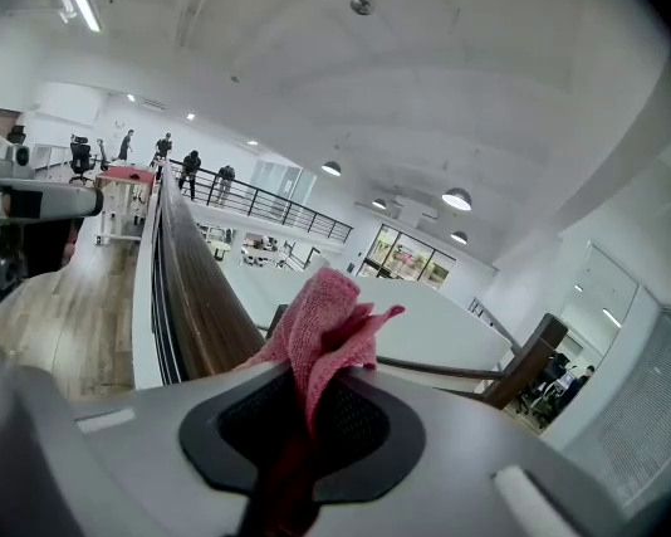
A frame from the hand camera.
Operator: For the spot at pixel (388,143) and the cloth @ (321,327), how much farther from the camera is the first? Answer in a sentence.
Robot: Taking the cloth @ (321,327) as the reference, the spot at pixel (388,143) is farther away by 3.65 metres.
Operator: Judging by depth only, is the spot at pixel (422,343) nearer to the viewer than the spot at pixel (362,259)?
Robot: yes
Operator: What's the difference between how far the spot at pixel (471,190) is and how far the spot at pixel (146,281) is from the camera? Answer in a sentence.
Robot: The depth of the spot at pixel (471,190) minus the depth of the spot at pixel (146,281) comes out to 2.61 metres.
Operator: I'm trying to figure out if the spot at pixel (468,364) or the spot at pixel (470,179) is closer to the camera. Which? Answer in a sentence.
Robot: Comparing the spot at pixel (468,364) with the spot at pixel (470,179), the nearer to the camera is the spot at pixel (468,364).
